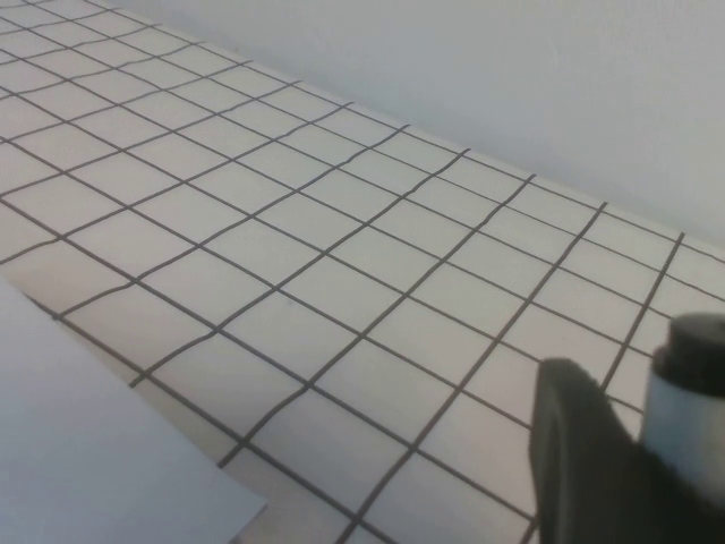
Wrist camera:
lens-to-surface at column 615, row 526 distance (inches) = 2.7
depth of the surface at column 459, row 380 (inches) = 11.2
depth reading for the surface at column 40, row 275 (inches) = 11.5
